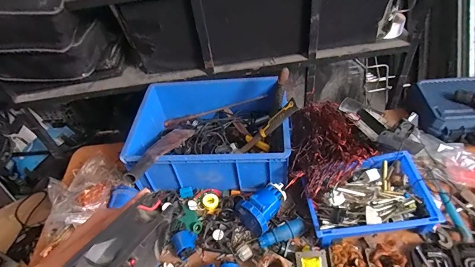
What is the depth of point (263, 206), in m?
0.820
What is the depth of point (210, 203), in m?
0.919
